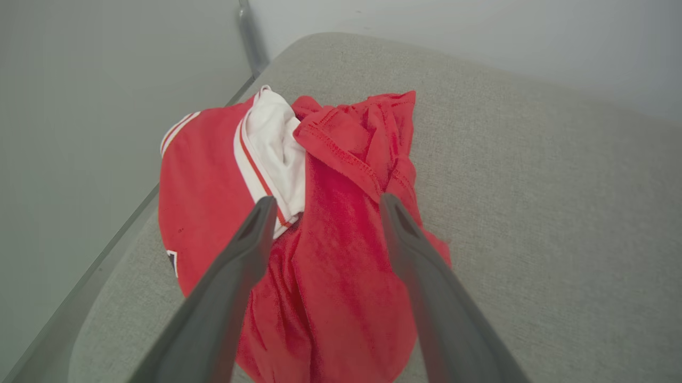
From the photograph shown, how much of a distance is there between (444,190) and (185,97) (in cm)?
55.9

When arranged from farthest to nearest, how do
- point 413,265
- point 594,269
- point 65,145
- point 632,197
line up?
point 65,145
point 632,197
point 594,269
point 413,265

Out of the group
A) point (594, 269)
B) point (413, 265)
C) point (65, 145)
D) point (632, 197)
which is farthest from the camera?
point (65, 145)

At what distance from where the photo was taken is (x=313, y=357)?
163 millimetres

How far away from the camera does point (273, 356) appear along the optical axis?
157 millimetres

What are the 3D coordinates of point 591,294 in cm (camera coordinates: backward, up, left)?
(-20.1, -9.1, -20.4)

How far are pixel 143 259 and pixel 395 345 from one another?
0.230 m

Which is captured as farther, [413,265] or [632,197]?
[632,197]

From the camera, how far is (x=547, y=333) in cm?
18.9

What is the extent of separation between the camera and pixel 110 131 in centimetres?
44.2

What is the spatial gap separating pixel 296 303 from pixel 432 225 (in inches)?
5.31

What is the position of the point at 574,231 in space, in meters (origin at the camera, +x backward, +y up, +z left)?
(-0.230, -0.045, -0.214)

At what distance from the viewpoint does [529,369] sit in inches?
7.01

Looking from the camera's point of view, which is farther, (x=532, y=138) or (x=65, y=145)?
(x=65, y=145)

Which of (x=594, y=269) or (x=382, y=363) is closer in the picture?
(x=382, y=363)

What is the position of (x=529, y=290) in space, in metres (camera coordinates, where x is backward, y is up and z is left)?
(-0.204, -0.087, -0.152)

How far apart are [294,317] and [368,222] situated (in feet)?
0.263

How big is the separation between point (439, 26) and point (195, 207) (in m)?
0.524

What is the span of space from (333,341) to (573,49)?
1.917 feet

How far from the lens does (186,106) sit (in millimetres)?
567

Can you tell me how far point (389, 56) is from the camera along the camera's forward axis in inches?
15.69

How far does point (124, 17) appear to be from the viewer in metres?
0.395

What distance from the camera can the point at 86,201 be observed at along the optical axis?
0.440m
